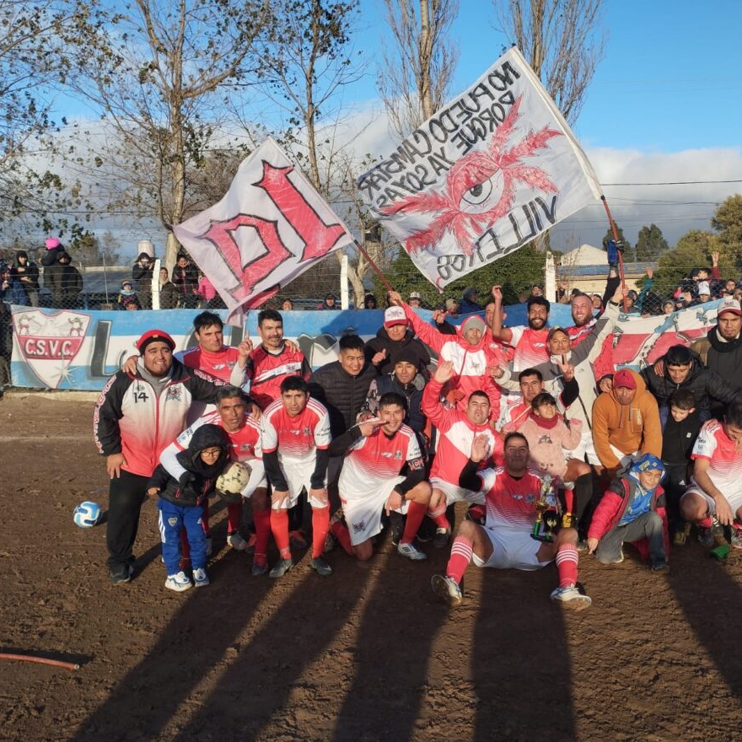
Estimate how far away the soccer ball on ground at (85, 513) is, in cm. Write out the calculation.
Endpoints: (73, 514), (101, 514)
Physical span ≈ 26.7 cm
Span in pixels = 101 − 73 = 28 px
Focal length ≈ 720 px
Distance = focal length × physical span ÷ span in pixels = 720 × 26.7 ÷ 28 = 686.6 cm
